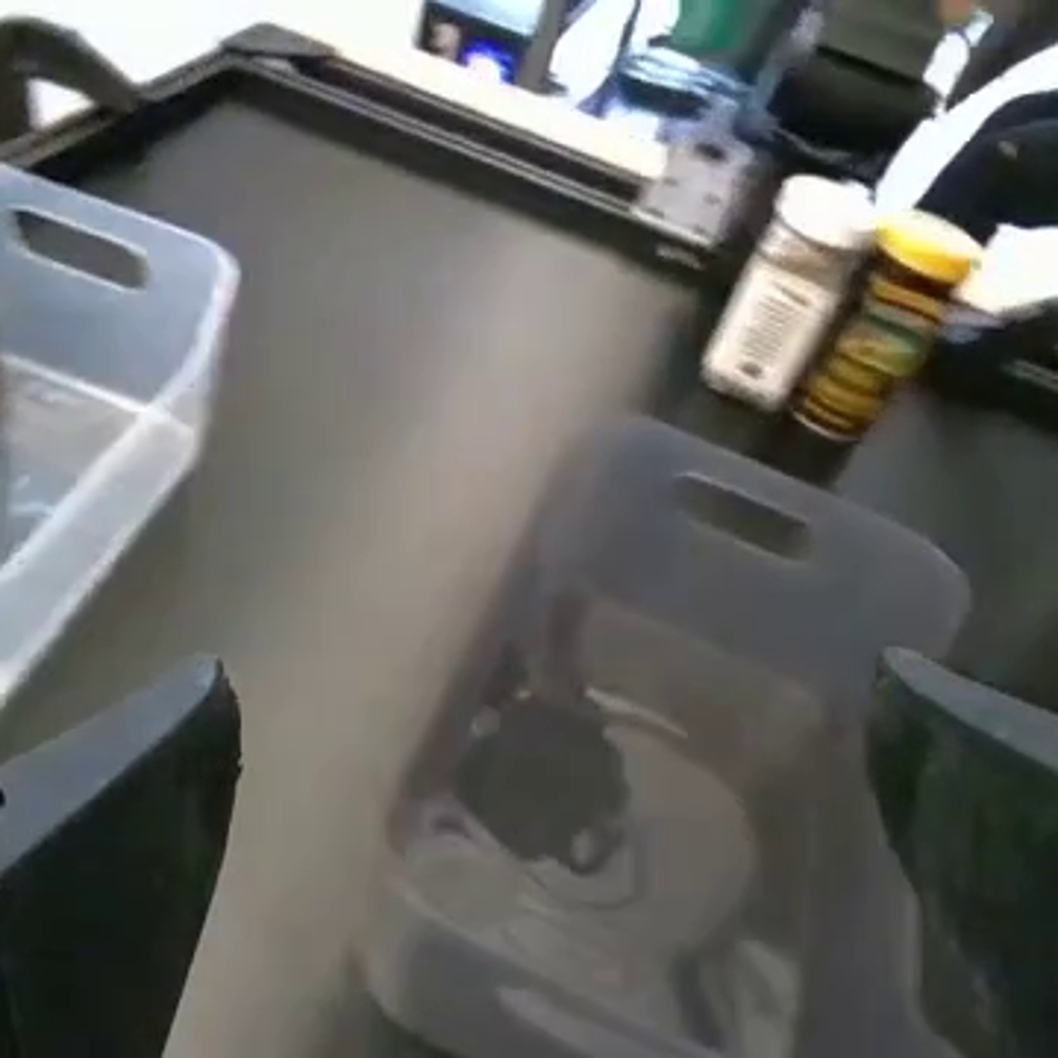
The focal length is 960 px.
Input: Is the white-capped jar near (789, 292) more than 3 inches wide from edge to edge?
Output: nope
Input: To be centred horizontally in the shot, must the white-capped jar move to the right or to the left?
Output: left
